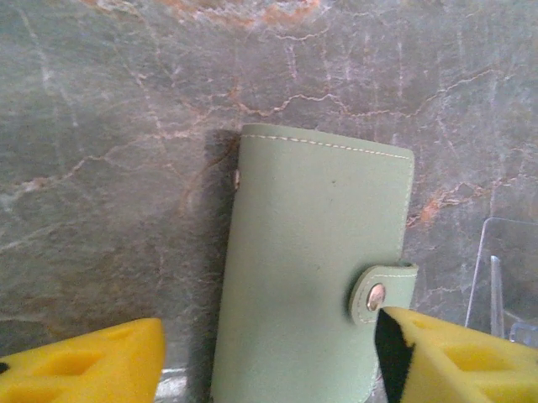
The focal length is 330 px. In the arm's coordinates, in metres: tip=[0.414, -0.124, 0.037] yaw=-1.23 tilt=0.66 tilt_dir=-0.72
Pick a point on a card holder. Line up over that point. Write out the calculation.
Card holder: pixel (310, 268)
Spot straight below the gripper: (264, 321)
Gap right in the picture ≈ 0.016 m
Gap up in the picture ≈ 0.013 m
Picture right, in the arm's axes = (cos(yaw), sin(yaw)) = (cos(-1.23), sin(-1.23)) = (0.334, -0.942)
Picture up, in the arm's axes = (-sin(yaw), cos(yaw)) = (0.942, 0.334)
Move = gap right × picture right + gap up × picture up = 0.016 × (0.334, -0.942) + 0.013 × (0.942, 0.334) = (0.018, -0.011) m
New position = tip + move = (0.414, -0.124) + (0.018, -0.011) = (0.432, -0.135) m
Distance to move = √(0.018² + (-0.011)²) = 0.021 m
Lined up to begin with (within 0.02 m)? 0.021 ≥ 0.02, so no
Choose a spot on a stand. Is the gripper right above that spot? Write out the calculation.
Stand: pixel (504, 278)
Spot straight below the gripper: (264, 321)
Gap right in the picture ≈ 0.197 m
Gap up in the picture ≈ -0.037 m (measured in the arm's xy plane; from this camera angle, the point appears above the landing spot)
Picture right, in the arm's axes = (cos(yaw), sin(yaw)) = (cos(-1.23), sin(-1.23)) = (0.334, -0.942)
Picture up, in the arm's axes = (-sin(yaw), cos(yaw)) = (0.942, 0.334)
Move = gap right × picture right + gap up × picture up = 0.197 × (0.334, -0.942) + (-0.037) × (0.942, 0.334) = (0.031, -0.198) m
New position = tip + move = (0.414, -0.124) + (0.031, -0.198) = (0.445, -0.322) m
Distance to move = √(0.031² + (-0.198)²) = 0.200 m
Lined up (within 0.02 m)? 0.200 ≥ 0.02, so no
